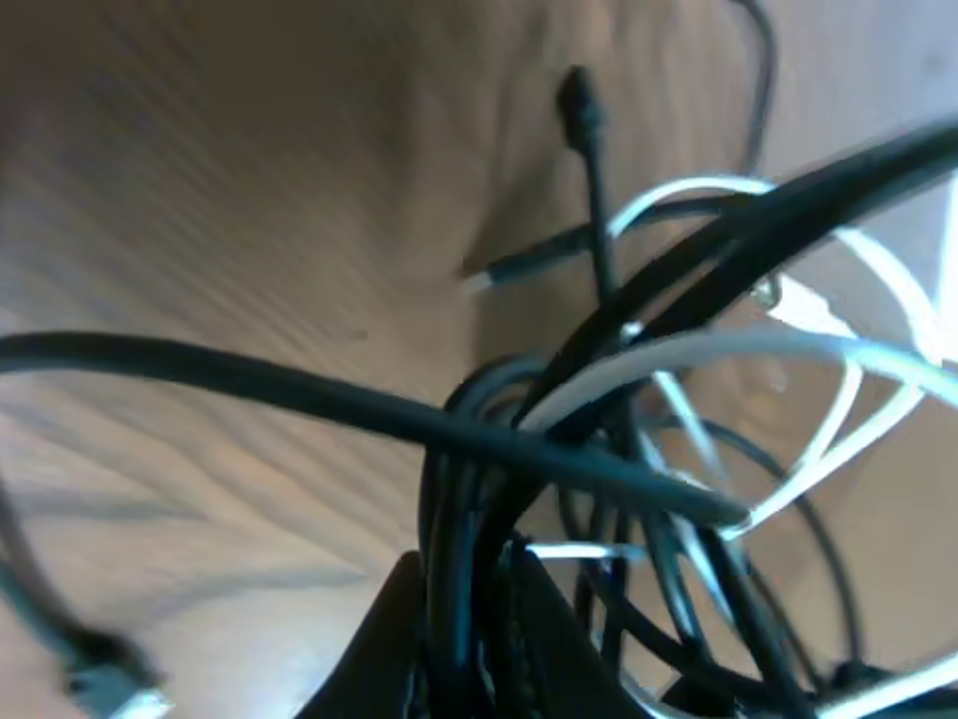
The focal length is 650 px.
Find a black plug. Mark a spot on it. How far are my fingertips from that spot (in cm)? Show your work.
Where the fingertips would meet: pixel (462, 589), depth: about 9.5 cm
Black plug: pixel (110, 688), depth: about 17.0 cm
Forward = object depth - fingertip depth = 17.0 - 9.5 = 7.5 cm
Right of the fingertips: about -9.4 cm
Down from the fingertips: about 5.3 cm
Straight-line distance = sqrt(forward^2 + right^2 + down^2) = sqrt(7.5^2 + (-9.4)^2 + 5.3^2) = 13.1 cm
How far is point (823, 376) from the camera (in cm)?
51.6
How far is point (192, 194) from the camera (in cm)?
13.9
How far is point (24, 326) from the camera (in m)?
0.127
